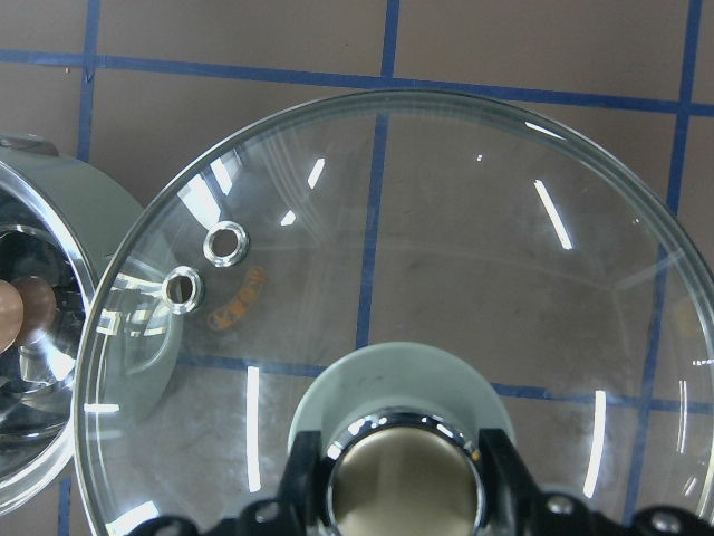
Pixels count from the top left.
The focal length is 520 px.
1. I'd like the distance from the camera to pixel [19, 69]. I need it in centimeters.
I'd say 41.6 centimetres.
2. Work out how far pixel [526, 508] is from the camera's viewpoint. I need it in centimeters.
11.4 centimetres or so.
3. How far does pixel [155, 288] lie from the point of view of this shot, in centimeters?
Around 21.0 centimetres.
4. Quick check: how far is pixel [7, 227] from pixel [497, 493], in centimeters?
It comes to 40.0 centimetres.
